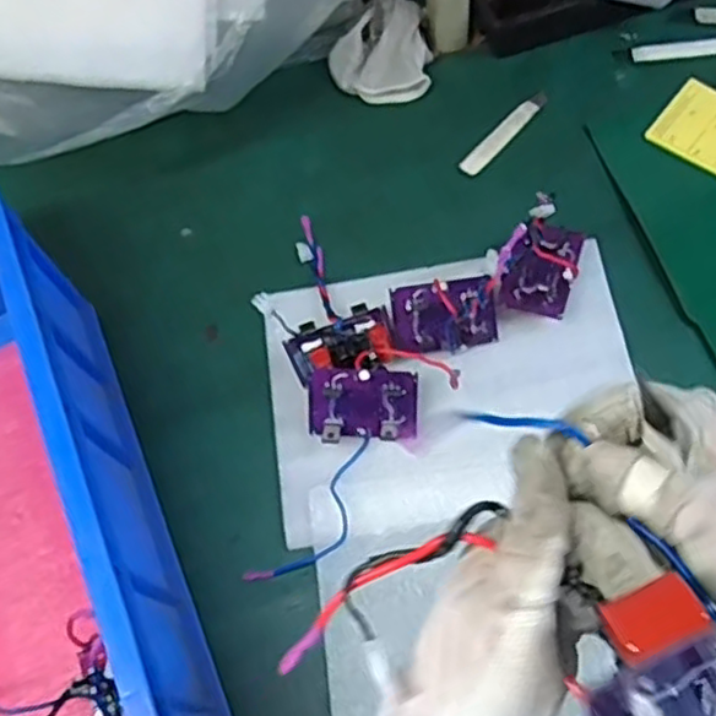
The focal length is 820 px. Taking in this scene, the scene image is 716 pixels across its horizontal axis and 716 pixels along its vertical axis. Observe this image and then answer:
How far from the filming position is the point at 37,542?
0.758m

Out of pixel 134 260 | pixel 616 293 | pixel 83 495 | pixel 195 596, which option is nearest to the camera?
pixel 83 495

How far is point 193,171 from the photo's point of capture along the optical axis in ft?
3.055

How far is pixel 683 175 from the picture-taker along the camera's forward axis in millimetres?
841

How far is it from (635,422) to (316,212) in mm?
645

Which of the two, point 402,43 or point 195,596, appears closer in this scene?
point 195,596

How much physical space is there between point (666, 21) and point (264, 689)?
83.7 centimetres

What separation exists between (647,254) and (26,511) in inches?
25.08

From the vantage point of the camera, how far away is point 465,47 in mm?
963

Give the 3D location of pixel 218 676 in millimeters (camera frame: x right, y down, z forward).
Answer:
(-114, 264, 692)

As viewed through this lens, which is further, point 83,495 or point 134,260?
point 134,260

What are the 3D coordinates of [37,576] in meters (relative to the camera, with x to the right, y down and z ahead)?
(-0.276, 0.190, 0.744)

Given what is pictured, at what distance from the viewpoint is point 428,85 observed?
3.053 feet

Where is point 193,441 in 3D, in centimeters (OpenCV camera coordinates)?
(-15.5, 8.0, 79.9)

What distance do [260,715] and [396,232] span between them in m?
0.486

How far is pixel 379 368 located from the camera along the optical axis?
2.432 ft

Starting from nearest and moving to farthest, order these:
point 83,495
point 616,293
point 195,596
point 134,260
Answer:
point 83,495
point 195,596
point 616,293
point 134,260

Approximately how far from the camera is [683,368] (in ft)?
2.441

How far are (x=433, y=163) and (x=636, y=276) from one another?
25.7cm

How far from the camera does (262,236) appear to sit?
0.889m

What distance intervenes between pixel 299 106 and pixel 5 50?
310 millimetres

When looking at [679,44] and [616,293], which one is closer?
[616,293]

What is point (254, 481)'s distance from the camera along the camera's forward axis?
772 mm
